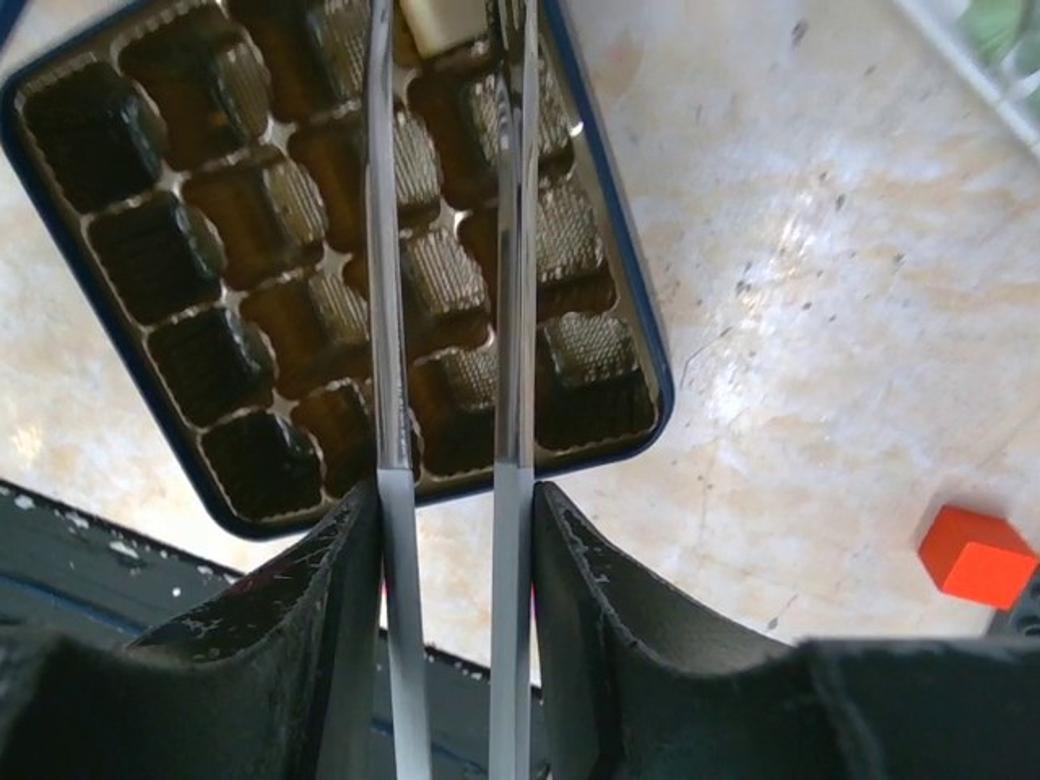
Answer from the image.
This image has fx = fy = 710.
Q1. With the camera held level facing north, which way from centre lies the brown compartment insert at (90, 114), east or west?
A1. West.

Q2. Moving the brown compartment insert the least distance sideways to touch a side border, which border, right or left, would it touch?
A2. Left.

